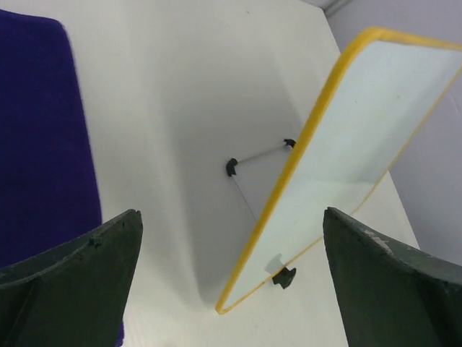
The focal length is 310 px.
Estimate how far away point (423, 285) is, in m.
0.068
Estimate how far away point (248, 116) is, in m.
0.467
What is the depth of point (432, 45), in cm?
24.6
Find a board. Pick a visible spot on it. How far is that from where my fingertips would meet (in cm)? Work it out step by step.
Where the fingertips would meet: at (231, 213), depth ≈ 14.9 cm
Board: at (397, 69), depth ≈ 21.6 cm
Ahead = object depth − fingertip depth = 21.6 − 14.9 = 6.7 cm
Right of the fingertips ≈ 11.5 cm
Down from the fingertips ≈ -9.2 cm
Straight-line distance = √(ahead² + right² + down²) = √(6.7² + 11.5² + (-9.2)²) = 16.2 cm
